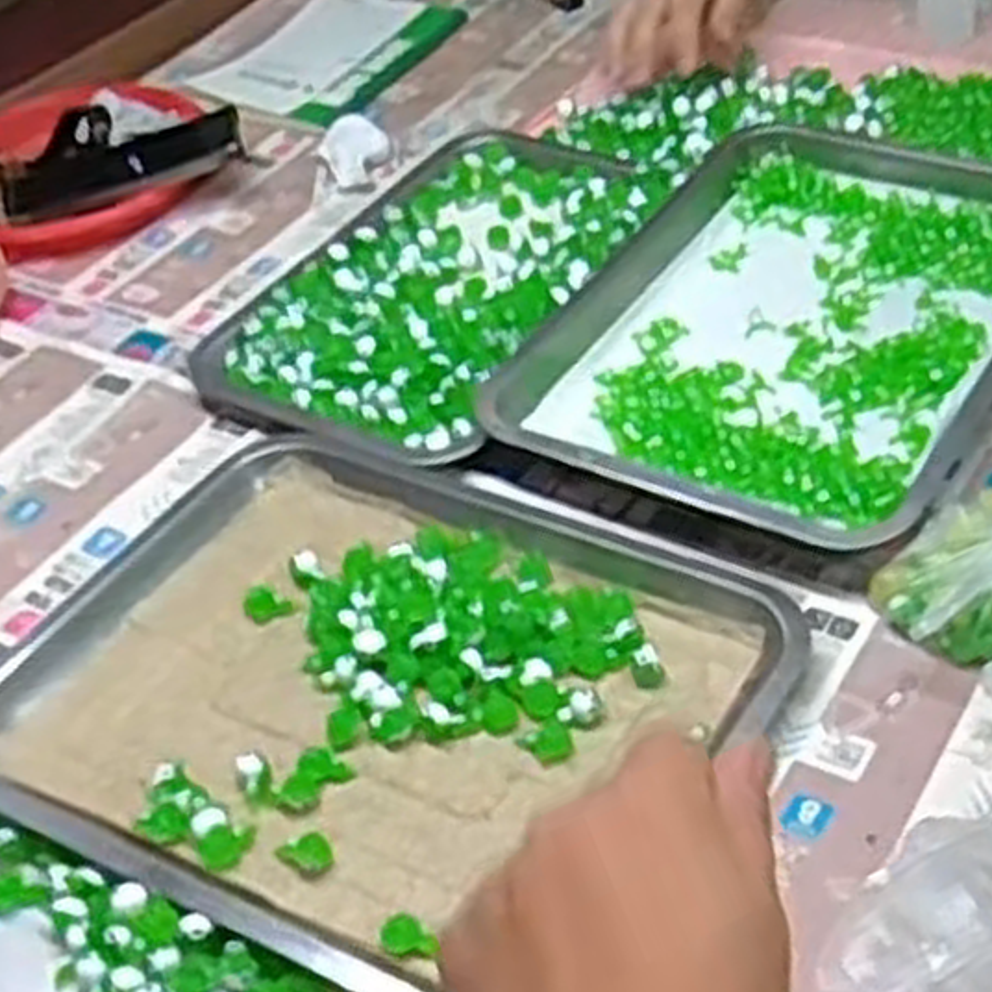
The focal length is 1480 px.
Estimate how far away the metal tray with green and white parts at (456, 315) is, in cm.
92.8
